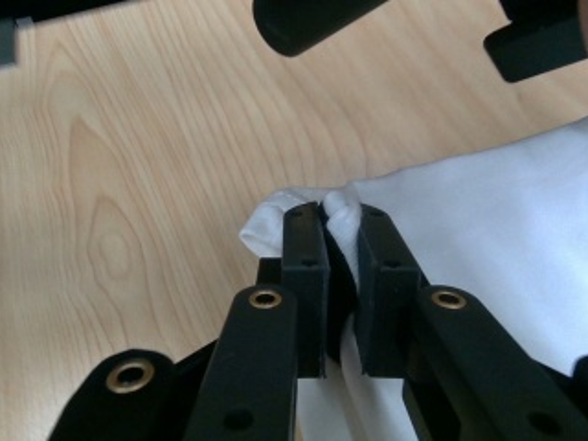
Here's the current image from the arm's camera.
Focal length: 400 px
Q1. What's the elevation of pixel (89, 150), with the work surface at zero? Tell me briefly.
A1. Relative to the work surface, the height of pixel (89, 150) is 0 mm.

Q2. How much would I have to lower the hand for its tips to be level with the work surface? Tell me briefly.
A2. The tool tip's height over the work surface is 58 mm.

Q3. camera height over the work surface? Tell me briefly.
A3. The lens's height over the work surface is 158 mm.

